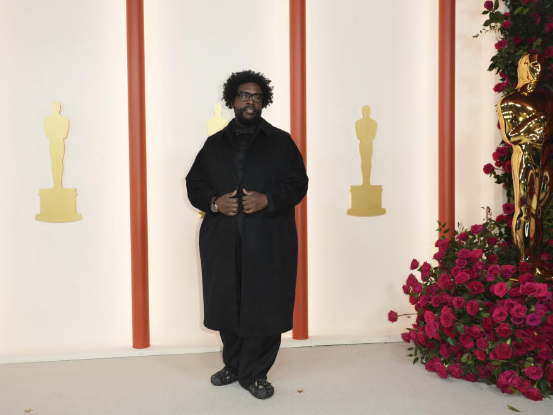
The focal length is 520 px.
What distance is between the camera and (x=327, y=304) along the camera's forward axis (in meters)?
3.58

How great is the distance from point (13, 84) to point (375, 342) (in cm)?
281

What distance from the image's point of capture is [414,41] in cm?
362

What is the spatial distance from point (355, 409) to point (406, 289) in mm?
846

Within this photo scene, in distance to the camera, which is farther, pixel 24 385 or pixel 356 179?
pixel 356 179

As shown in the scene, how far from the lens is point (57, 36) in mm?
3256

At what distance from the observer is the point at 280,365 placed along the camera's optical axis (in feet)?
9.91

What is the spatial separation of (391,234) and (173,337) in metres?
1.62

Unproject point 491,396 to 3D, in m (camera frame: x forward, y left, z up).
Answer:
(2.51, -1.03, -0.91)

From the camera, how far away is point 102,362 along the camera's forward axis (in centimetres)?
311

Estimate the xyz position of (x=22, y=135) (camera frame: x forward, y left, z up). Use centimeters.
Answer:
(325, 158, 45)

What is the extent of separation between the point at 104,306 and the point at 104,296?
7 cm

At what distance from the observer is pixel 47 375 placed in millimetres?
2894

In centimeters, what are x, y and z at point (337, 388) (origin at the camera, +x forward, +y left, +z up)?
(265, -31, -92)

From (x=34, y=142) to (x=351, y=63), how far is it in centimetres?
212

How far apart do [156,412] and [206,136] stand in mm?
1739

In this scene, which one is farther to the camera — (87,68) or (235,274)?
(87,68)

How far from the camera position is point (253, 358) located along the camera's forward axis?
2606mm

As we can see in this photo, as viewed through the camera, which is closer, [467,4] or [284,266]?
[284,266]

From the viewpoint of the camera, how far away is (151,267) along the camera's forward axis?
3418mm

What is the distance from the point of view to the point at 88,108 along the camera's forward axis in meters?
3.31
